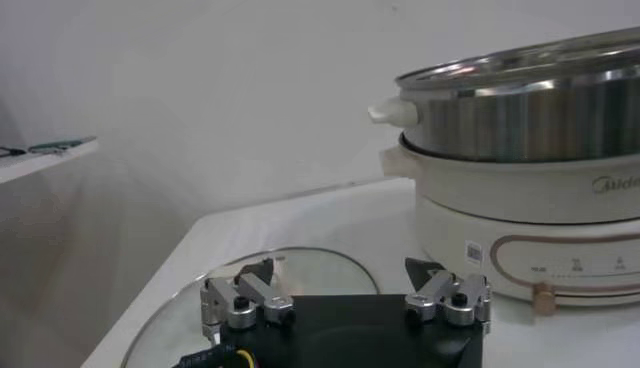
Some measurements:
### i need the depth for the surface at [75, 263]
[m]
0.766 m

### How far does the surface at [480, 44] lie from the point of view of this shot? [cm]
61.8 cm

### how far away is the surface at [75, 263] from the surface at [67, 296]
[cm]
10.2 cm

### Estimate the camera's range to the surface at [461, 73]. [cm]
45.4 cm

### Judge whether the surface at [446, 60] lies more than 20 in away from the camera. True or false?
true

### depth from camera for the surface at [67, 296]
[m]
0.795 m

